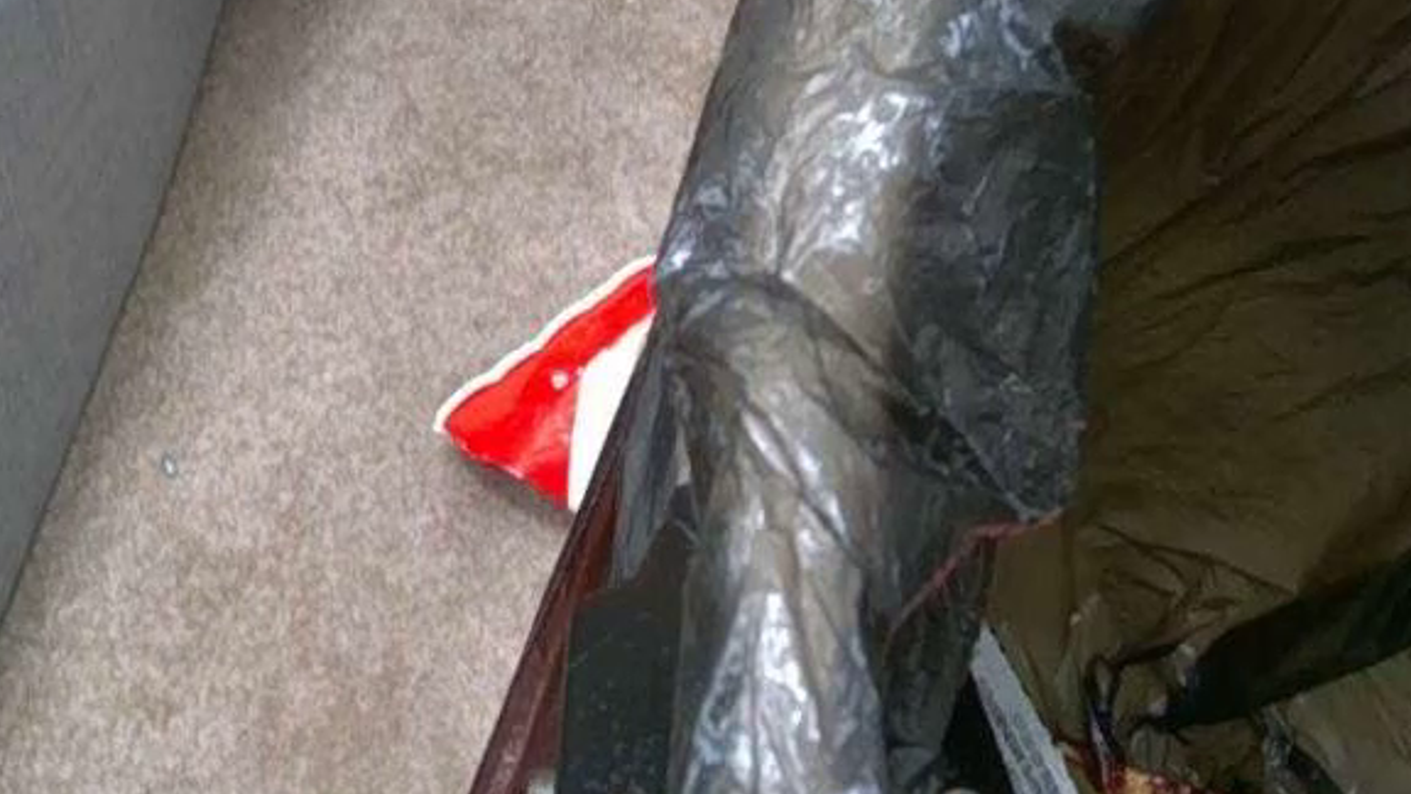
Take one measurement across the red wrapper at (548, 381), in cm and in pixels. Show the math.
Real size: about 11.2 cm
Opposite edges: (500, 470), (601, 285)
Apparent size = sqrt((601 - 500)^2 + (470 - 285)^2) = 211 px
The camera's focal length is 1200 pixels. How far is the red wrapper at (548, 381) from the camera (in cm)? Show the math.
Depth = focal length * real size / apparent size = 1200 * 11.2 / 211 = 63.7 cm
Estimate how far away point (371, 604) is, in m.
0.598
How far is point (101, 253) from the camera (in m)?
0.677
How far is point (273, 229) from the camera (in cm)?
74.3
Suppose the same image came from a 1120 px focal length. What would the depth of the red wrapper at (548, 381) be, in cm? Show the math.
Depth = focal length * real size / apparent size = 1120 * 11.2 / 211 = 59.5 cm
